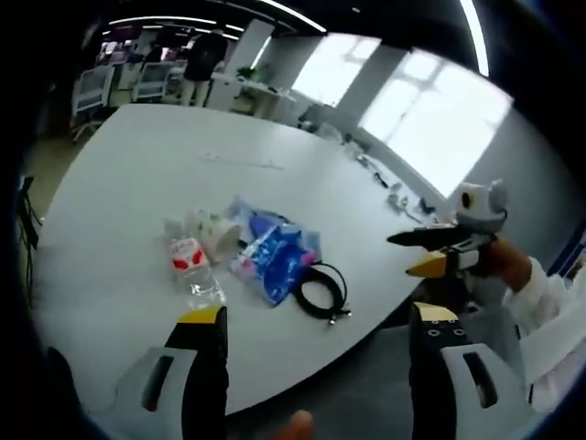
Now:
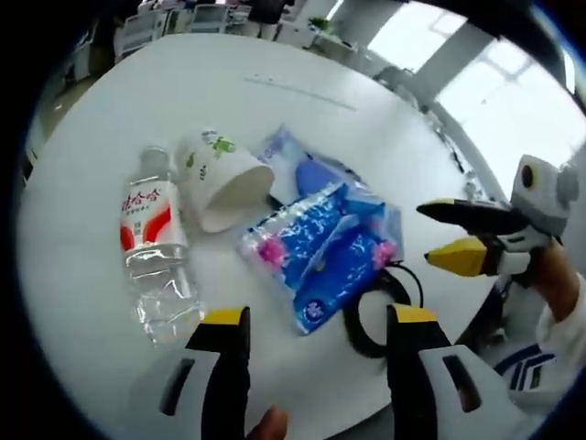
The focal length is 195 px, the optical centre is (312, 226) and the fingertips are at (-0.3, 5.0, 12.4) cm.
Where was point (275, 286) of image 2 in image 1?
[254, 284]
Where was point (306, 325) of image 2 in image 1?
[274, 301]
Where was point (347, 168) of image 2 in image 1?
[279, 215]
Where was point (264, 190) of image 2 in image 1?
[236, 237]
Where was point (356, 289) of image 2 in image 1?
[295, 279]
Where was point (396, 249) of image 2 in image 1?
[316, 254]
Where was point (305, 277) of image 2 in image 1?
[267, 275]
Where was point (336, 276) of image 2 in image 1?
[282, 274]
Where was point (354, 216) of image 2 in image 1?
[285, 241]
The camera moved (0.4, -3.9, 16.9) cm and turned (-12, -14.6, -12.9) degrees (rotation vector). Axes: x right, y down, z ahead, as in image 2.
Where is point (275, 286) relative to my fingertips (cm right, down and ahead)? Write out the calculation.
Match in image 1: (254, 284)
Lens distortion: small
With the camera's turn undone = (254, 284) rotated by (12, 14.6, 12.9) degrees = (300, 232)
Parallax in y = 232 - 286 = -54 px
Pixels from centre = 232 - 226 = 6 px
Depth = (focal length × move down - pixels from centre × move ahead) / parallax = (195 × (-3.9) - 6 × 16.9) / (-54) = (-760.5 - 101.4) / (-54) = -861.9 / (-54) = 16.0 cm
Right of the camera ≈ -3.1 cm
Down from the camera ≈ 5.1 cm
Offset = (right, down, depth) - fingertips = (-3.1, 5.1, 16.0) - (-0.3, 5.0, 12.4) = (-2.8, 0.1, 3.6) cm
Is that point where the fingertips would close? no
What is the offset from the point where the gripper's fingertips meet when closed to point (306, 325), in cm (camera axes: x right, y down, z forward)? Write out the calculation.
Match in image 1: (274, 301)
Lens distortion: small
With the camera's turn undone = (274, 301) rotated by (12, 14.6, 12.9) degrees = (314, 252)
Parallax in y = 252 - 325 = -73 px
Pixels from centre = 252 - 226 = 26 px
Depth = (focal length × move down - pixels from centre × move ahead) / parallax = (195 × (-3.9) - 26 × 16.9) / (-73) = (-760.5 - 439.4) / (-73) = -1199.9 / (-73) = 16.4 cm
Right of the camera ≈ -0.5 cm
Down from the camera ≈ 9.2 cm
Offset = (right, down, depth) - fingertips = (-0.5, 9.2, 16.4) - (-0.3, 5.0, 12.4) = (-0.2, 4.2, 4.0) cm
Is that point where the fingertips would close? no
